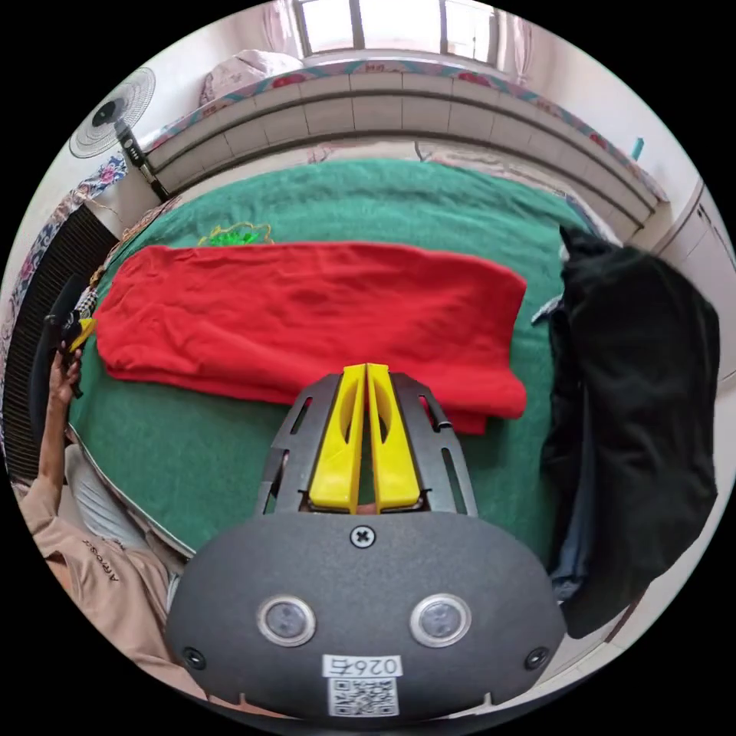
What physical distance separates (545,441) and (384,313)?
32.5cm

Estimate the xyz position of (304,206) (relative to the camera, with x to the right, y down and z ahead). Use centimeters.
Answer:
(-16.8, -43.6, 44.8)

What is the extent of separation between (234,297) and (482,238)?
530 millimetres

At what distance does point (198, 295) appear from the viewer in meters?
0.374

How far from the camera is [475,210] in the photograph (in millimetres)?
412

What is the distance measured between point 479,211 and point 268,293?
53.3 centimetres

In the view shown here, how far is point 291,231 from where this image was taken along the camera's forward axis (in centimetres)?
41.5

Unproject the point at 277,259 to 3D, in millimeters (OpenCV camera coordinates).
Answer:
(-178, -222, 362)

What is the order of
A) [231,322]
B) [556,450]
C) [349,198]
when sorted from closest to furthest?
[556,450] → [231,322] → [349,198]

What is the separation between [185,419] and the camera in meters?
0.313

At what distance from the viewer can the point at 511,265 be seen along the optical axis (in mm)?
353

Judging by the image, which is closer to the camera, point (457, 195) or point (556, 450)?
point (556, 450)

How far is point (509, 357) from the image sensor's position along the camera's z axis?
306mm

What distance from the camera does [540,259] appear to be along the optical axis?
1.166 feet

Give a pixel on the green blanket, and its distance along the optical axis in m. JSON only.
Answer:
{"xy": [368, 198], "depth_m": 0.437}

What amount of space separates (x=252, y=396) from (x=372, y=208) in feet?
1.580

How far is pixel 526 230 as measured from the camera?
0.386 metres

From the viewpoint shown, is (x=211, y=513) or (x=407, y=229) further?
(x=407, y=229)
